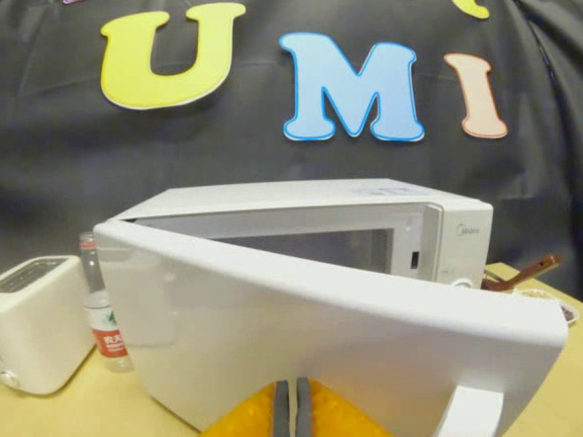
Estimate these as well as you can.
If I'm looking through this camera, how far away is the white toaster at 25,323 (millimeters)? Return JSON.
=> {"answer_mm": 281}
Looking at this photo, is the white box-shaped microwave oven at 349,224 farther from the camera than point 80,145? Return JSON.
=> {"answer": false}
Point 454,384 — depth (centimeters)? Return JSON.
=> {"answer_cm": 9.5}
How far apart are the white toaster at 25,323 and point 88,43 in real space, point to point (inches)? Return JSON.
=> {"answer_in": 27.8}
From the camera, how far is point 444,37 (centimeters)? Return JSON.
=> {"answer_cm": 73.3}
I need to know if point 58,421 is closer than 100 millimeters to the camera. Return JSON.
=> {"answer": false}
